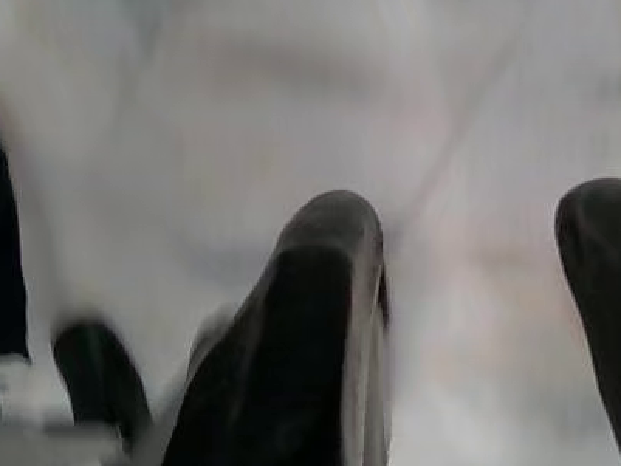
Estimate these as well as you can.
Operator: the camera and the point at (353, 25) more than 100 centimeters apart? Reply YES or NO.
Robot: NO
